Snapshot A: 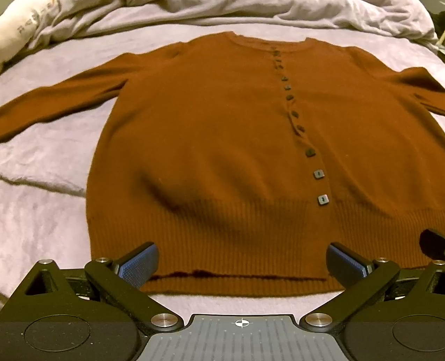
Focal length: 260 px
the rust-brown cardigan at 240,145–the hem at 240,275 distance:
13 cm
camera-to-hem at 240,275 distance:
20 cm
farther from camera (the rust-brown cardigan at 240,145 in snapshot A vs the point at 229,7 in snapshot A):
The point at 229,7 in snapshot A
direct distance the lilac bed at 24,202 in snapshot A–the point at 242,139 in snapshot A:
28 cm
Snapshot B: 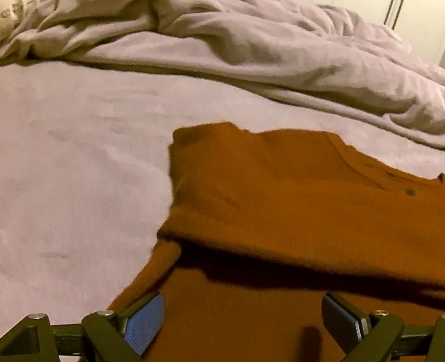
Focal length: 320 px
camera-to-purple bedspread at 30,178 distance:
25 cm
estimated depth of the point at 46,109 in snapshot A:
35 cm
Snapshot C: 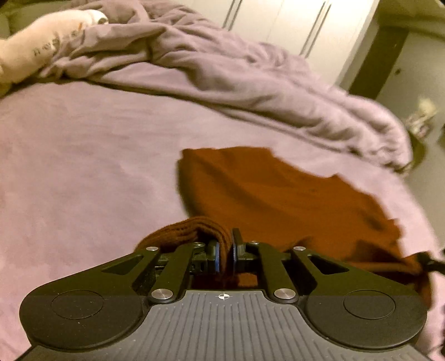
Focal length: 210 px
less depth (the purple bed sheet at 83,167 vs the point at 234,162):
The purple bed sheet at 83,167
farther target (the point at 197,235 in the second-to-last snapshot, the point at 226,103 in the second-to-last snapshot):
The point at 226,103 in the second-to-last snapshot
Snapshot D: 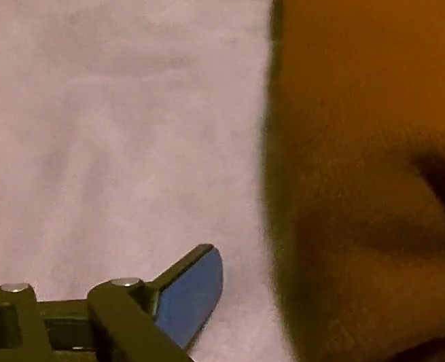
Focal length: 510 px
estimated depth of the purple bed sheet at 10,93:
21 cm
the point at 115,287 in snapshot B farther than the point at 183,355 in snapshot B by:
4 cm
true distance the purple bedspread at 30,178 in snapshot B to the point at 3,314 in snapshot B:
14 cm
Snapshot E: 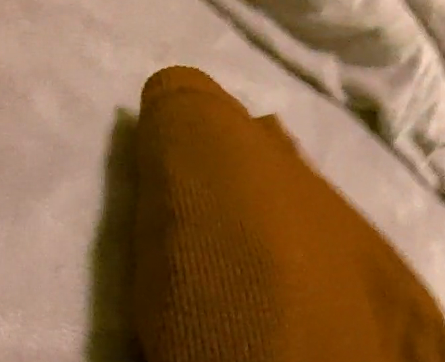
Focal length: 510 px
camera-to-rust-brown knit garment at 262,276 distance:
14 cm
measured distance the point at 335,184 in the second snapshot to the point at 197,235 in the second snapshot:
14 cm
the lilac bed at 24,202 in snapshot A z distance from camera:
25 cm
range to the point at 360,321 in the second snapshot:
10 cm
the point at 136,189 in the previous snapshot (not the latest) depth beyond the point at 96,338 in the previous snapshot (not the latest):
9 cm
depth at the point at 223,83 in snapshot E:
31 cm
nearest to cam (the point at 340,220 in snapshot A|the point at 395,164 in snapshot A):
The point at 340,220 in snapshot A
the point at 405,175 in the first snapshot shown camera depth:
25 cm
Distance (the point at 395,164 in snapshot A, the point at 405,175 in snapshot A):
2 cm
